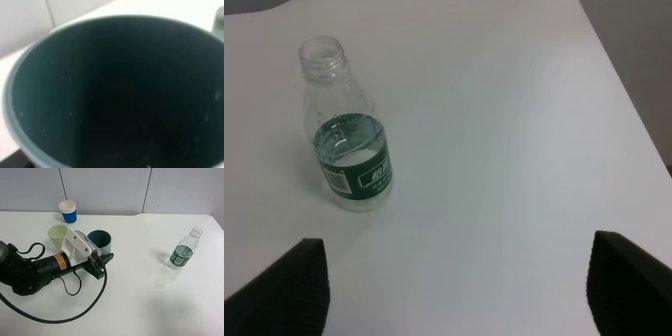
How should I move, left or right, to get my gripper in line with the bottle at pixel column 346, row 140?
left
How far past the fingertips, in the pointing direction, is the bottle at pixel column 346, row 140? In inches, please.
8.2 inches
